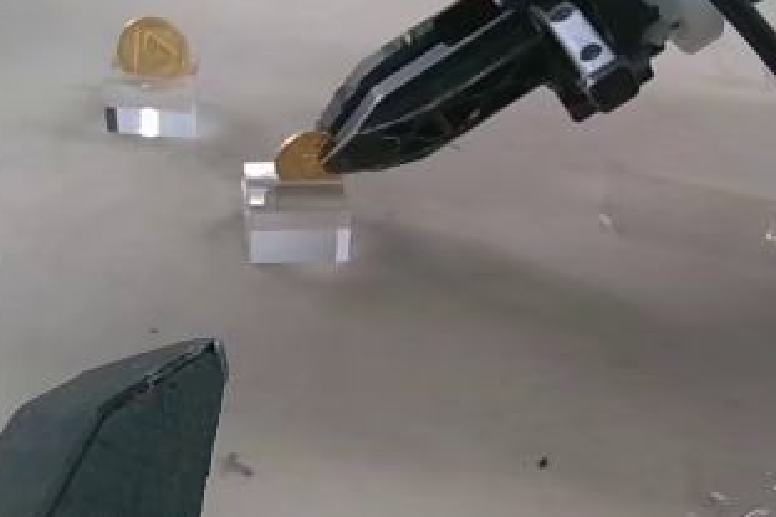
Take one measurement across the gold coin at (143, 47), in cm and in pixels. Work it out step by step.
Actual span ≈ 2.2 cm
Endpoints: (118, 47), (187, 47)
Apparent span = 187 - 118 = 69 px
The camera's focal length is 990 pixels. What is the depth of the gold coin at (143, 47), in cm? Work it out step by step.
Depth = focal length × actual span / apparent span = 990 × 2.2 / 69 = 31.6 cm
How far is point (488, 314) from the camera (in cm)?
25.9
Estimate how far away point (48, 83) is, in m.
0.33
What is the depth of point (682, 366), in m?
0.26
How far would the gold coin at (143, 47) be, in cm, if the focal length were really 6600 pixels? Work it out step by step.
Depth = focal length × actual span / apparent span = 6600 × 2.2 / 69 = 210.4 cm
